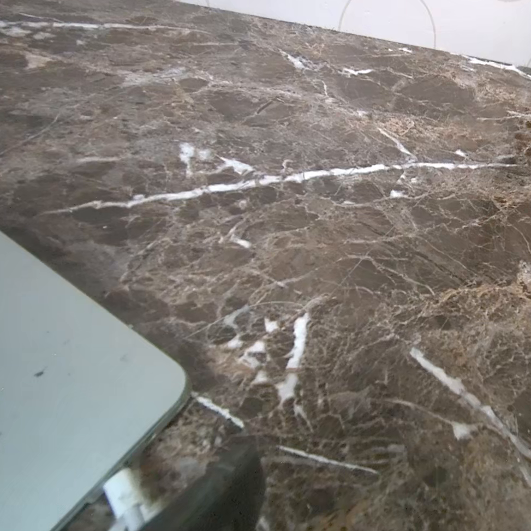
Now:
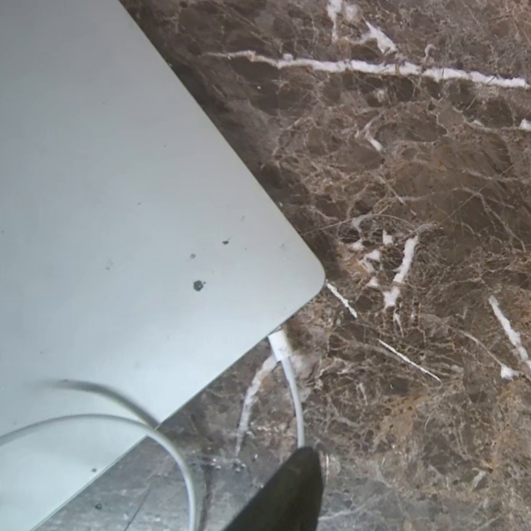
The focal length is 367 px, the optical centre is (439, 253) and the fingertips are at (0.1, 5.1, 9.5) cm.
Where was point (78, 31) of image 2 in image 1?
out of view
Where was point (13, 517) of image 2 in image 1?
out of view
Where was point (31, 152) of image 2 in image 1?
out of view
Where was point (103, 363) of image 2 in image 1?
out of view
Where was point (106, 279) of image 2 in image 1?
out of view
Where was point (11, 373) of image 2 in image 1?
out of view
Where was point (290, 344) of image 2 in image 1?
[146, 496]
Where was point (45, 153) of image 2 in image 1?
out of view
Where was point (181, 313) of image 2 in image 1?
out of view
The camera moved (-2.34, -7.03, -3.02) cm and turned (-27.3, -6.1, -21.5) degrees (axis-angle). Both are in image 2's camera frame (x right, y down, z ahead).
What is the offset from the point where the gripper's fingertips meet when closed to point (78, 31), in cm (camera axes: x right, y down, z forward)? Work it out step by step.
In image 1: out of view, so can't triangulate
Estimated depth ≈ 15.3 cm
Right of the camera ≈ -15.1 cm
Down from the camera ≈ -8.7 cm
Offset = (right, down, depth) - fingertips = (-15.1, -8.7, 15.3) - (0.1, 5.1, 9.5) = (-15.2, -13.8, 5.8) cm
If I closed now, would that point be between the fingertips? no
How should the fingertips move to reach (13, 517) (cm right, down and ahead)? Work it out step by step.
In image 1: out of view, so can't triangulate
Estimated depth ≈ 13.8 cm
Right of the camera ≈ -16.1 cm
Down from the camera ≈ 9.3 cm
Offset = (right, down, depth) - fingertips = (-16.1, 9.3, 13.8) - (0.1, 5.1, 9.5) = (-16.2, 4.2, 4.3) cm
If I closed now, would that point be between the fingertips? no
